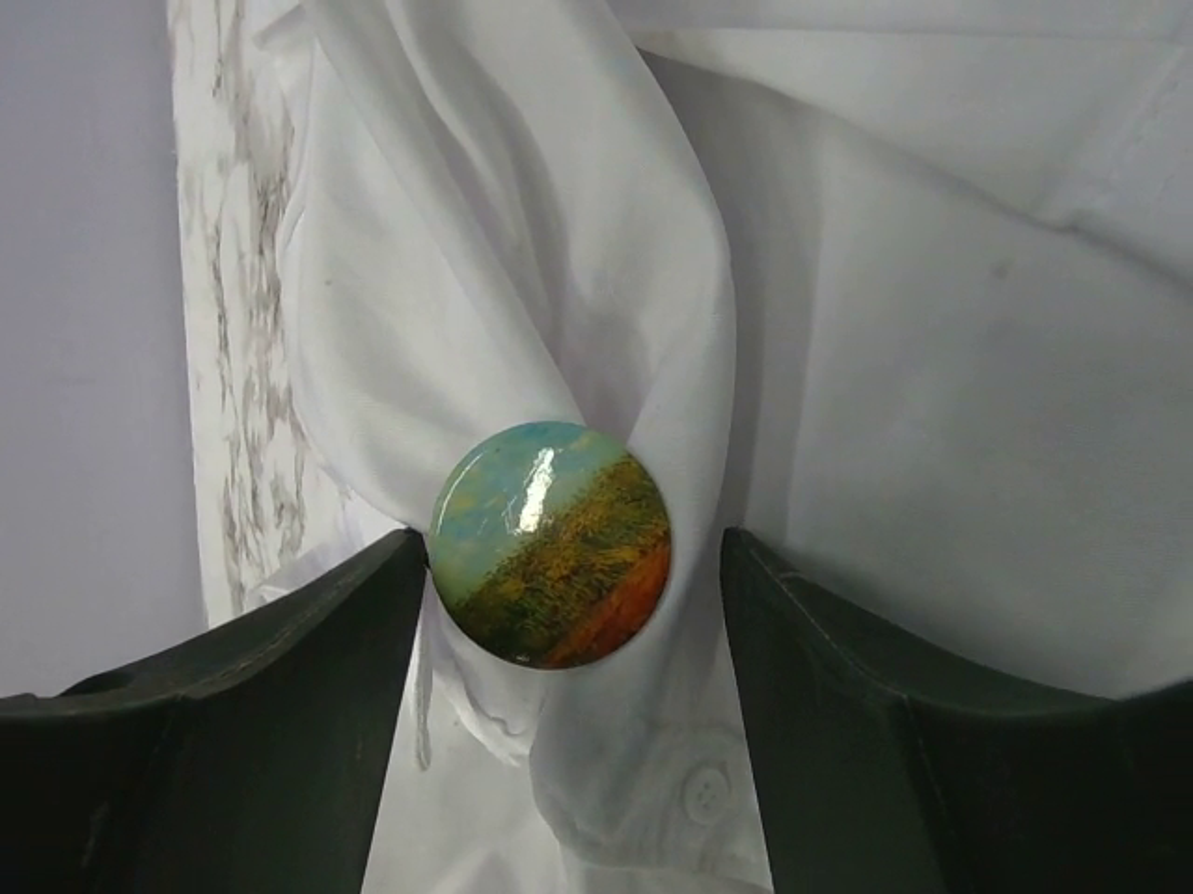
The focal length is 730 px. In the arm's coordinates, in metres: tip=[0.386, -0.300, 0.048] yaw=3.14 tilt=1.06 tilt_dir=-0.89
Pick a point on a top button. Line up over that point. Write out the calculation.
Top button: at (548, 541)
Where the gripper would land: (656, 529)
Error right in the picture ≈ 0.020 m (as if seen from straight overhead; perspective puts the point's pixel left of the landing spot)
Error up in the picture ≈ 0.008 m
Picture right, in the arm's axes = (cos(yaw), sin(yaw)) = (cos(3.14), sin(3.14)) = (-1.000, 0.002)
Picture up, in the arm's axes = (-sin(yaw), cos(yaw)) = (-0.002, -1.000)
Move = error right · picture right + error up · picture up = 0.020 · (-1.000, 0.002) + 0.008 · (-0.002, -1.000) = (-0.020, -0.008) m
New position = tip + move = (0.386, -0.300) + (-0.020, -0.008) = (0.366, -0.308) m
Length of the move = √((-0.020)² + (-0.008)²) = 0.022 m
Lined up already (within 0.02 m)? 0.022 ≥ 0.02, so no
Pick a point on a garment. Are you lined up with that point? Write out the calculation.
Garment: at (847, 256)
Where the gripper would land: (656, 529)
Error right in the picture ≈ 0.047 m
Error up in the picture ≈ 0.055 m
Picture right, in the arm's axes = (cos(yaw), sin(yaw)) = (cos(3.14), sin(3.14)) = (-1.000, 0.002)
Picture up, in the arm's axes = (-sin(yaw), cos(yaw)) = (-0.002, -1.000)
Move = error right · picture right + error up · picture up = 0.047 · (-1.000, 0.002) + 0.055 · (-0.002, -1.000) = (-0.047, -0.055) m
New position = tip + move = (0.386, -0.300) + (-0.047, -0.055) = (0.339, -0.355) m
Length of the move = √((-0.047)² + (-0.055)²) = 0.072 m
Lined up (within 0.02 m)? 0.072 ≥ 0.02, so no
